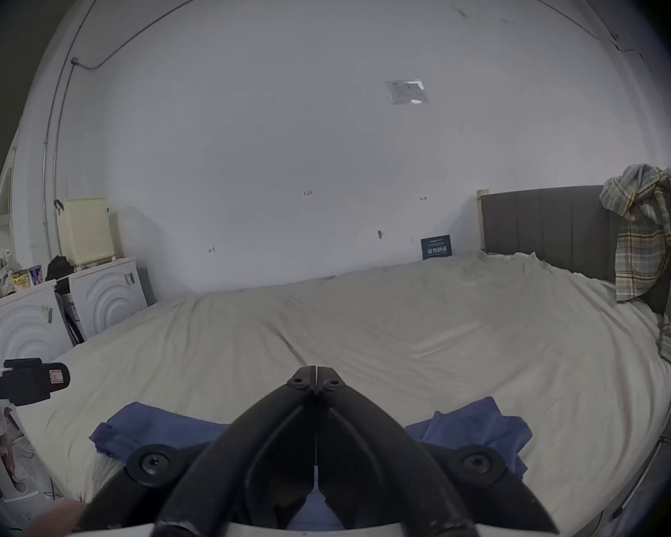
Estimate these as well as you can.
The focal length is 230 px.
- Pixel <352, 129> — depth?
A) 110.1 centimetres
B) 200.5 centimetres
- A
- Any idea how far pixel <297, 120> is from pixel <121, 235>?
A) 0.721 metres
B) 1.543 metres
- B
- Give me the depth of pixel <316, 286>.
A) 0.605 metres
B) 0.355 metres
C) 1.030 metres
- C
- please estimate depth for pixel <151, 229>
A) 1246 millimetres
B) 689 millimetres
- A
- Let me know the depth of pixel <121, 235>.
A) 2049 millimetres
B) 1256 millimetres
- B
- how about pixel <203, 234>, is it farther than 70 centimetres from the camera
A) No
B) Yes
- B
